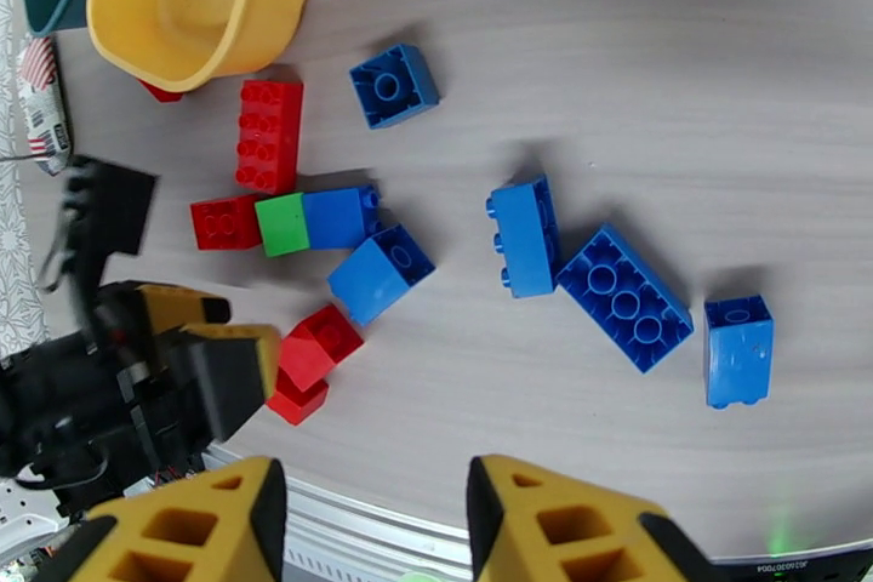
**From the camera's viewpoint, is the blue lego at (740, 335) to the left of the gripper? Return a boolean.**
false

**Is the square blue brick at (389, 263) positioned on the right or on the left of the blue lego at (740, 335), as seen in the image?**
left

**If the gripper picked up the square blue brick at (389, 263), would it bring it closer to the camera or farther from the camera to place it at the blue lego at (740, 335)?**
closer

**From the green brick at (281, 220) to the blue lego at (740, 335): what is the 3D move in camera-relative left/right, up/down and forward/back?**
right: 8.0 inches, down: 1.9 inches, back: 4.6 inches

